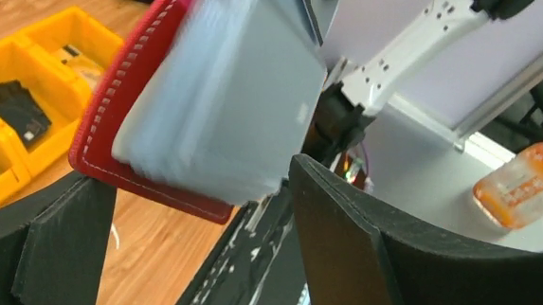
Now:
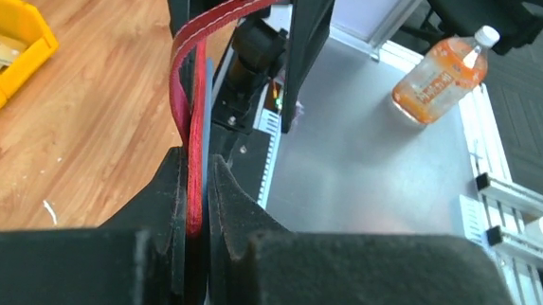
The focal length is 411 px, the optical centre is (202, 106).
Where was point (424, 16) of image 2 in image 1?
[525, 111]
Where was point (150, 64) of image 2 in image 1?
hidden
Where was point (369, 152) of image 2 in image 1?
hidden
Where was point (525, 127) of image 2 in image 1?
out of view
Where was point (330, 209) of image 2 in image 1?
hidden
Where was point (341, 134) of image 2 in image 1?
hidden
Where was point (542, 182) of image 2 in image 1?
out of view
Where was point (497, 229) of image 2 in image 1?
out of view
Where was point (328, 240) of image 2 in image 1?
on the gripper
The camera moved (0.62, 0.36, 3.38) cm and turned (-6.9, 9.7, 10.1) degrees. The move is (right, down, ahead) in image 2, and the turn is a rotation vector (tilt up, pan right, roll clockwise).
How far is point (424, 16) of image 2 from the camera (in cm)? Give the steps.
Same point in image 1: (525, 111)
Lens distortion: small
With the camera's turn undone = (525, 111) rotated by (6.9, -9.7, -10.1) degrees = (421, 18)
Parallax in x = 421 - 424 = -3 px, too small to triangulate
Depth: about 259.3 cm
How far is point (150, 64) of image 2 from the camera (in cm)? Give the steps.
Same point in image 1: hidden, so can't triangulate
Depth: about 67.5 cm
